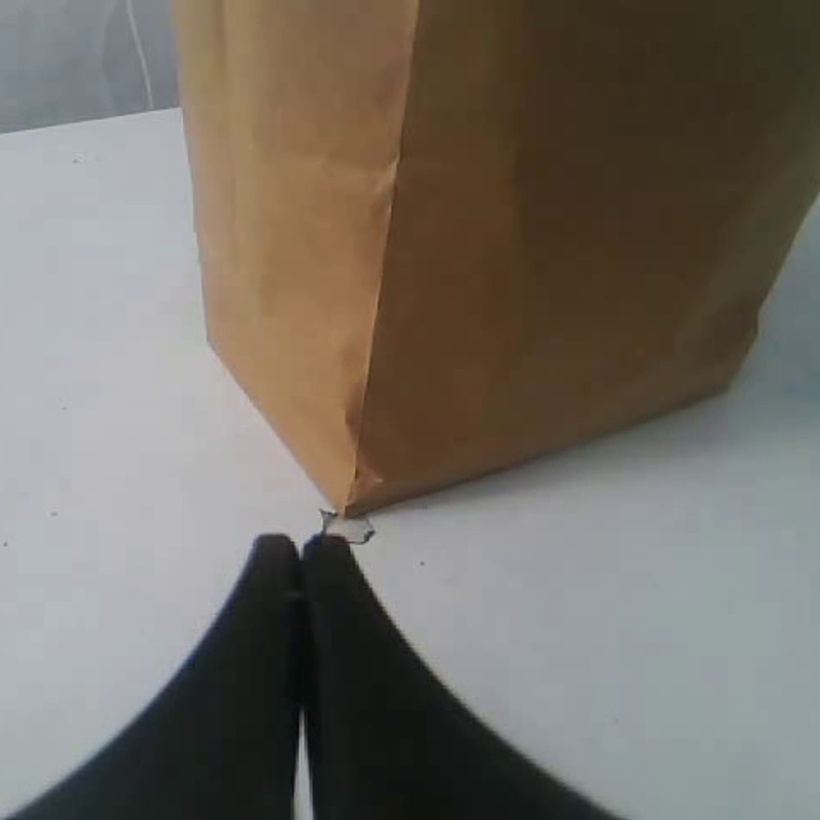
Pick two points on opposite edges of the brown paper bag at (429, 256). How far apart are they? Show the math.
True size ≈ 22.8 cm
Endpoints: (202, 256), (783, 256)
Apparent size = 783 - 202 = 581 px
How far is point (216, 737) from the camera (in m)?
0.070
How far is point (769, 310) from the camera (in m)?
0.418
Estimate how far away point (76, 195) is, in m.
0.582
